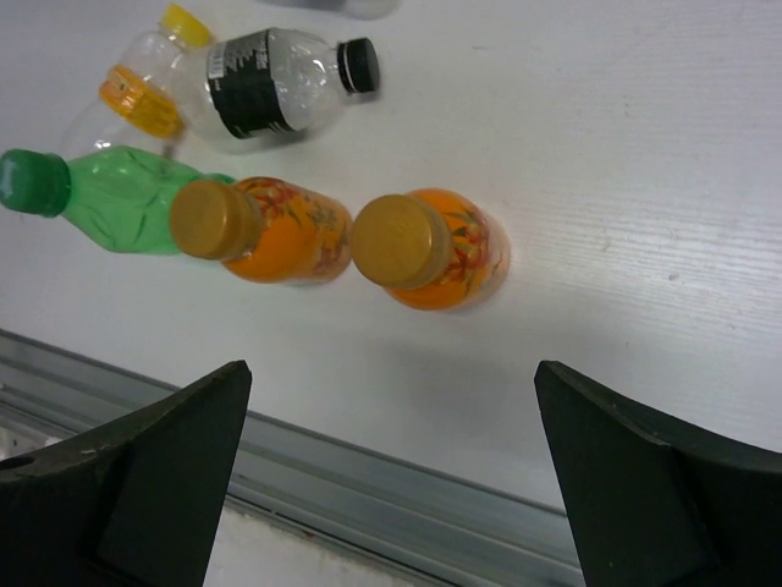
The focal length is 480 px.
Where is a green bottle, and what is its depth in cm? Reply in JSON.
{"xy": [115, 192], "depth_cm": 25.3}
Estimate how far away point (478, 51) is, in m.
0.298
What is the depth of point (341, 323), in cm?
33.6
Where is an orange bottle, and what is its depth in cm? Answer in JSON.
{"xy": [422, 243], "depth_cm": 19.3}
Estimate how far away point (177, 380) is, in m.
0.393
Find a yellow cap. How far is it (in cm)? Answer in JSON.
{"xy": [175, 18], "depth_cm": 34.6}
